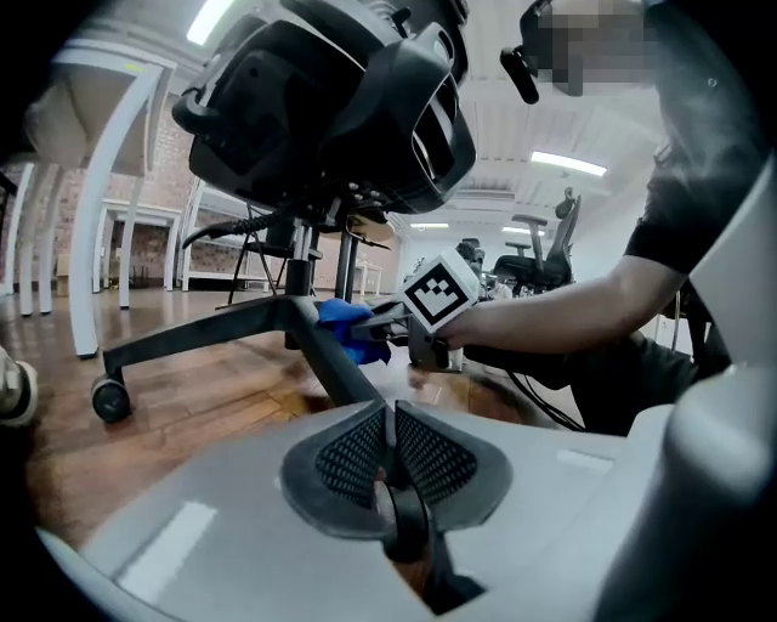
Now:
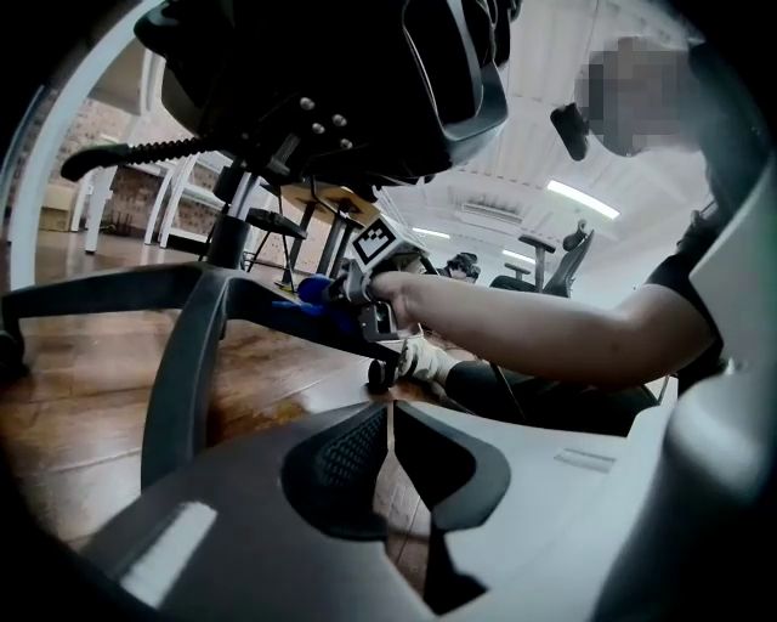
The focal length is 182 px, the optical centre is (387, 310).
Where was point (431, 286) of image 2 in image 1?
moved
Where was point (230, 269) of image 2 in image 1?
[304, 296]
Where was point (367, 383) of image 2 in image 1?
[409, 363]
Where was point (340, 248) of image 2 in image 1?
[350, 259]
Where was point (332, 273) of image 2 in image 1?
[349, 284]
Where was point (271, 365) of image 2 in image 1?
hidden
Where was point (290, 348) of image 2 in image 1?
hidden
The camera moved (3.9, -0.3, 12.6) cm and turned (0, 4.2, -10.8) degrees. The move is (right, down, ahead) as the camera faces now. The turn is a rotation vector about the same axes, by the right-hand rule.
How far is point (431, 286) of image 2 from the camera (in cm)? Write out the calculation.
In image 1: it moved, so can't triangulate
Depth ≈ 21.3 cm
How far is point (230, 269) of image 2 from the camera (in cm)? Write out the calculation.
In image 1: (304, 296)
Lens distortion: too large to triangulate
Depth ≈ 20.8 cm
